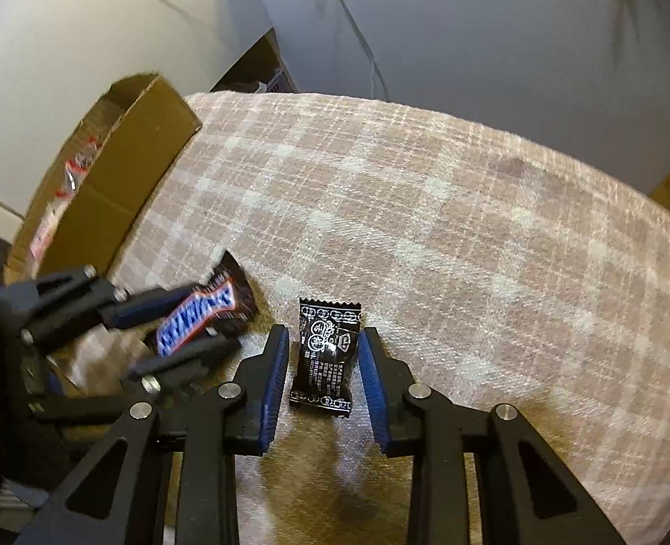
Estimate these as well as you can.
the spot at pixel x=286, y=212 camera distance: 16.0 cm
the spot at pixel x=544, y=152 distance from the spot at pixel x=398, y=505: 19.8 cm
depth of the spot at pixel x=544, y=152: 12.8 cm
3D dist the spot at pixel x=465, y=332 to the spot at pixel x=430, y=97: 60.2 cm
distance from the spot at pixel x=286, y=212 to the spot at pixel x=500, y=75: 52.4 cm
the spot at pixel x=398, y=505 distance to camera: 10.1 cm
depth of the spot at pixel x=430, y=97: 53.8 cm
